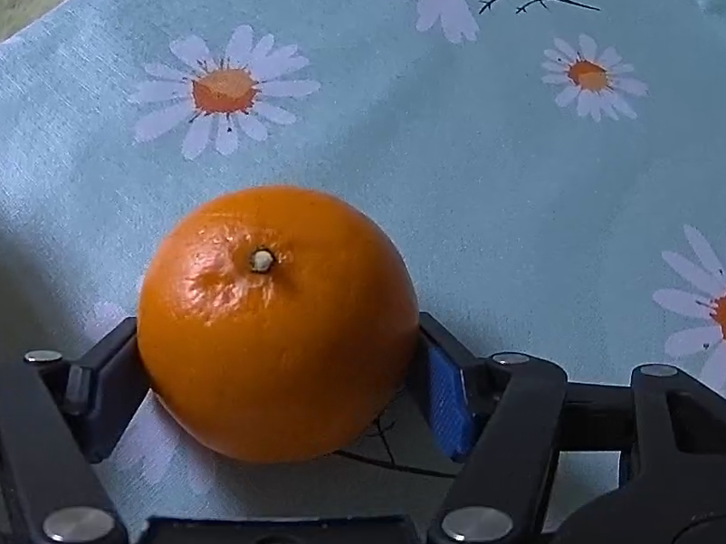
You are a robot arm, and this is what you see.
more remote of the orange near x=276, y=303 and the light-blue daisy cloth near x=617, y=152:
the light-blue daisy cloth
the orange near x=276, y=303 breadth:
5.5 centimetres
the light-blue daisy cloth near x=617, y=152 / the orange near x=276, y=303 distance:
13.9 centimetres
